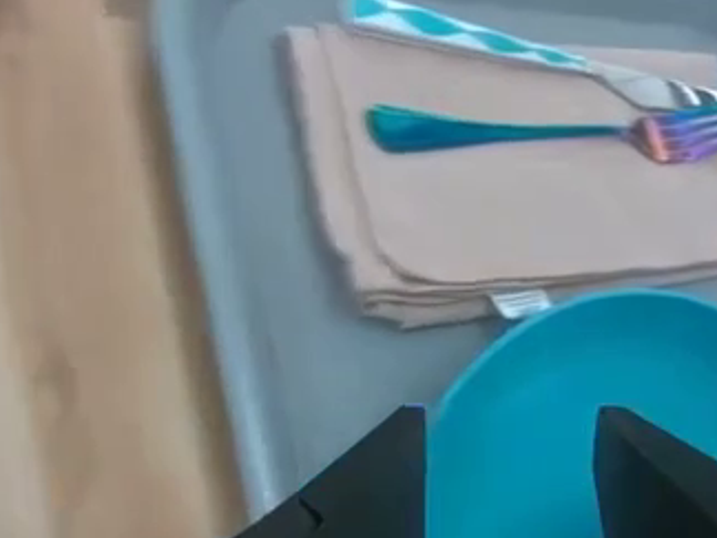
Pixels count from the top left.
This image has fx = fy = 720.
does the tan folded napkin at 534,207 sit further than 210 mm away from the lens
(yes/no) Yes
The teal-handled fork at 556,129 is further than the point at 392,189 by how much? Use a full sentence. The depth of the teal-handled fork at 556,129 exceeds that of the point at 392,189 by 47 mm.
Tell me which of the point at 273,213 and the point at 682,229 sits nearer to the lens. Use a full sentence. Of the point at 273,213 and the point at 682,229, the one in front from the camera's view is the point at 273,213.
